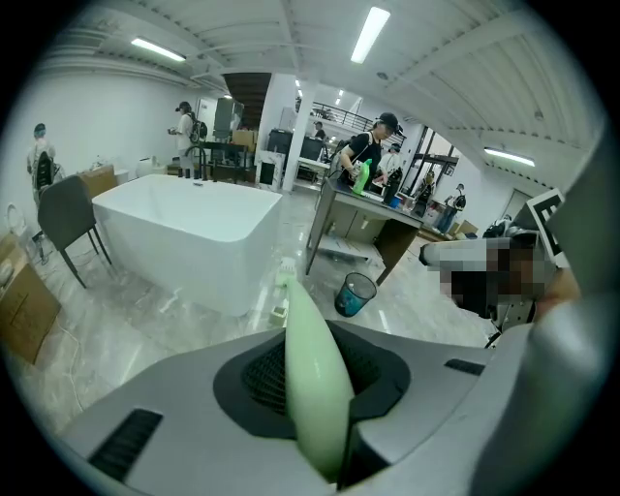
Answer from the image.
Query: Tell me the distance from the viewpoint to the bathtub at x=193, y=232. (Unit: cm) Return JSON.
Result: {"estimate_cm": 47.2}
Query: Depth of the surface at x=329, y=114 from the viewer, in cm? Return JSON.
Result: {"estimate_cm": 526.7}
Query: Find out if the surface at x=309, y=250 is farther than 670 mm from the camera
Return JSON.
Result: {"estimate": true}
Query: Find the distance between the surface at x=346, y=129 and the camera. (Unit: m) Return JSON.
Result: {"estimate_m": 5.555}
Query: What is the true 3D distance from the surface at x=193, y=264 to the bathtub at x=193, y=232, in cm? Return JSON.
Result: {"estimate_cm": 19.1}
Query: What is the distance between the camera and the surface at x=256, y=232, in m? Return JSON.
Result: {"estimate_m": 0.654}
